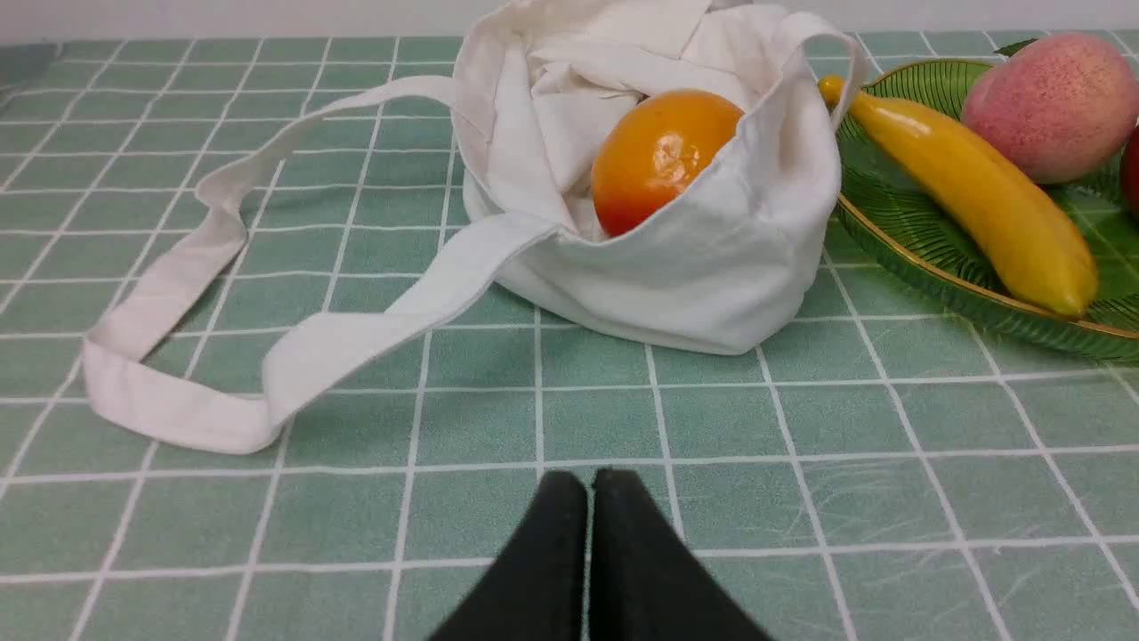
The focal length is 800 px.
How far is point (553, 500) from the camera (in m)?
0.104
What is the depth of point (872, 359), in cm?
34.1
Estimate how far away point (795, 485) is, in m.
0.292
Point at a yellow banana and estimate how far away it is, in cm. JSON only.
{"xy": [970, 197], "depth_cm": 37.5}
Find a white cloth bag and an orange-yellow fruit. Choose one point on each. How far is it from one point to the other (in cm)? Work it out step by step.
White cloth bag: at (675, 240), depth ≈ 27.8 cm
Orange-yellow fruit: at (660, 158), depth ≈ 33.2 cm
Gap in the image plane ≈ 4.0 cm
Depth gap = 33.2 - 27.8 = 5.4 cm
Total distance = √(gap in the image plane² + depth gap²) = √(4.0² + 5.4²) = 6.7 cm
